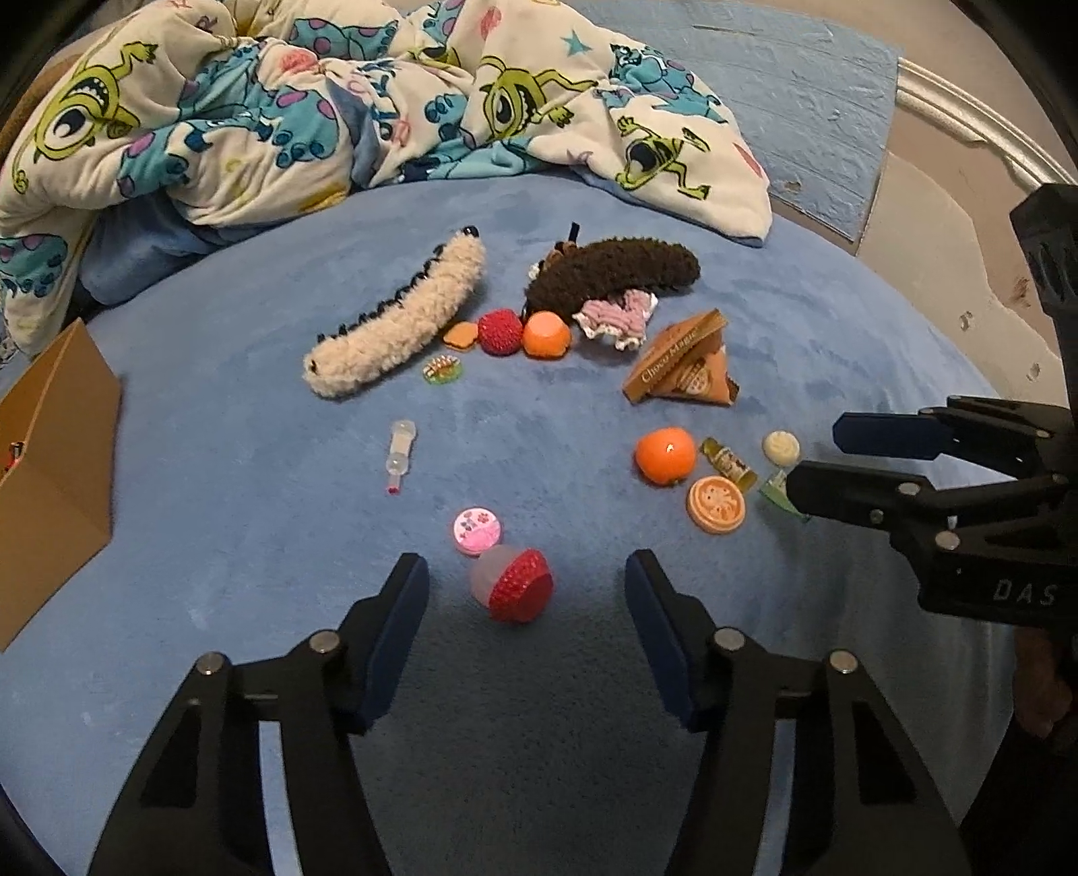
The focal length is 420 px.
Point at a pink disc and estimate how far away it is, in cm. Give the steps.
Location: (477, 531)
Edges: (456, 543), (497, 516)
Size in the image = √((497 − 456)² + (543 − 516)²) = 49 px
Actual size ≈ 1.8 cm
Distance = focal length × actual size ÷ size in the image = 420 × 1.8 ÷ 49 = 15.4 cm
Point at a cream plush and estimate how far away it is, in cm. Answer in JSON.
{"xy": [398, 317], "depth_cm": 19.7}
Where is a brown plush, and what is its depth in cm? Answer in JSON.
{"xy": [607, 270], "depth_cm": 21.8}
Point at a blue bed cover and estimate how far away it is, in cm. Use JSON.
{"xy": [270, 405], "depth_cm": 19.7}
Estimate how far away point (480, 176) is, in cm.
45.8
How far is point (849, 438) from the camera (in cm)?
14.7
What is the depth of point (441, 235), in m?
0.33
